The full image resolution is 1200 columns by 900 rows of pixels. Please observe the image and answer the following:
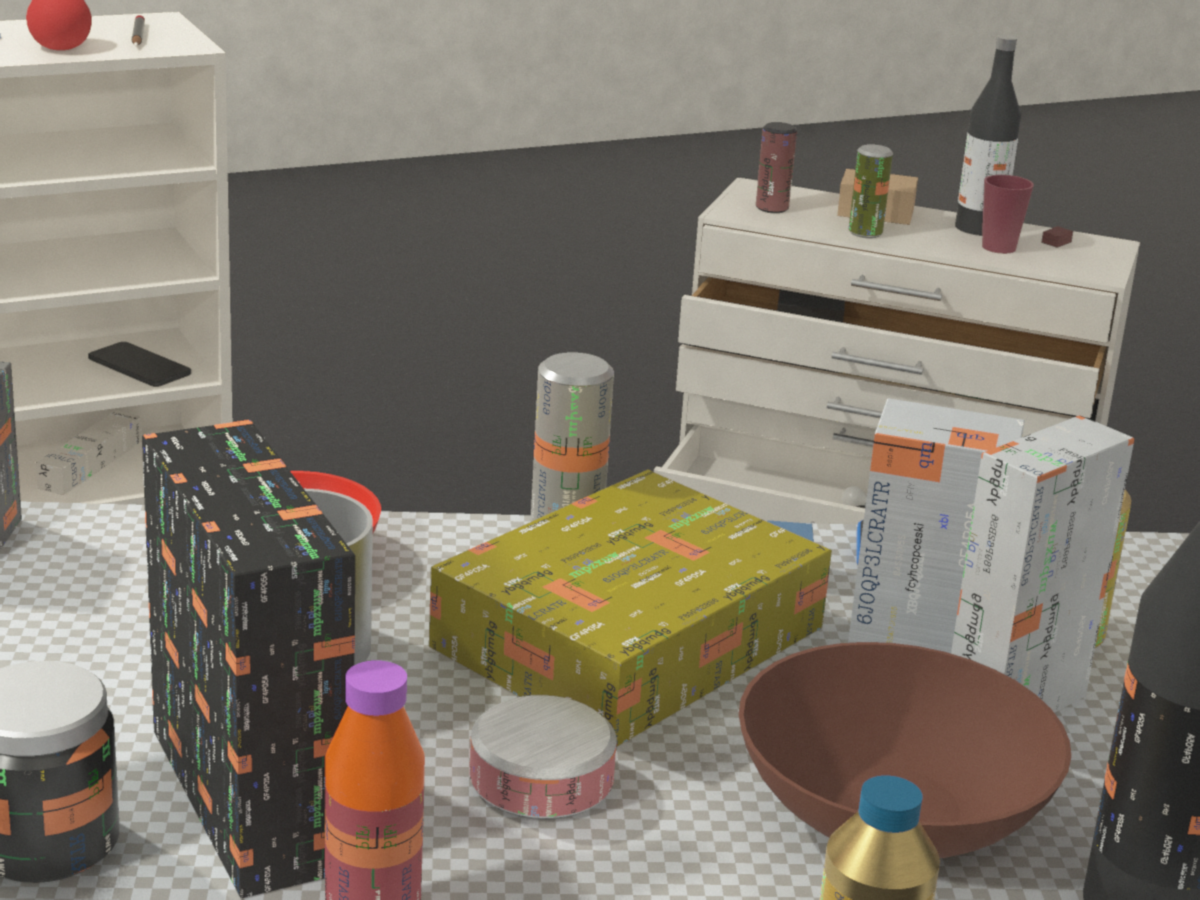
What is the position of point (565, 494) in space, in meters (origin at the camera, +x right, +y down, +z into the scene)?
(-0.024, 0.031, 1.451)

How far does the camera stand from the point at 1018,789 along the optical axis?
1195 mm

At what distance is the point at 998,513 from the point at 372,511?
45.3cm

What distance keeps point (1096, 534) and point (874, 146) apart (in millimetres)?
1907

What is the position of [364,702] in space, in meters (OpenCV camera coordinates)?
(-0.115, 0.123, 1.002)

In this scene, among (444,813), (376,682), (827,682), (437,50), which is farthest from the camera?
(437,50)

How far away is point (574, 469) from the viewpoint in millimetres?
1442

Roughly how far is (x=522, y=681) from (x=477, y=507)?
75.06 inches

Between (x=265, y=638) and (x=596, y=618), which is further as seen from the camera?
(x=596, y=618)

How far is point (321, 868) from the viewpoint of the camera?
1111mm

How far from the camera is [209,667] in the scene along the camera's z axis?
3.553ft

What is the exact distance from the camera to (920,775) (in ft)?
4.04

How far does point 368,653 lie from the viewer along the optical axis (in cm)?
132.4

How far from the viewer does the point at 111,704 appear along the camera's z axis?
1257 mm

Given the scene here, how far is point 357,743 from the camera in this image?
1.01 meters

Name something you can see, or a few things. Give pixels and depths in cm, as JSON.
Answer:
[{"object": "bowl", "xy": [907, 733], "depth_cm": 125.5}]

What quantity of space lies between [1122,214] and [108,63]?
282.7cm
